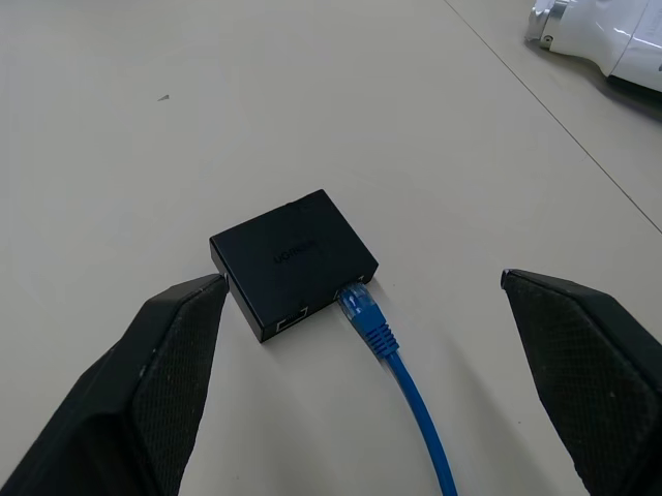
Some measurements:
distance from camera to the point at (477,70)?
~27.7 cm
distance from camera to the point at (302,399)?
~15.1 cm
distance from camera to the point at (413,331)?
~17.2 cm
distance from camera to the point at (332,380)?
~15.7 cm
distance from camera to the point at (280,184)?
~20.2 cm
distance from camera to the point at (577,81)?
~28.9 cm
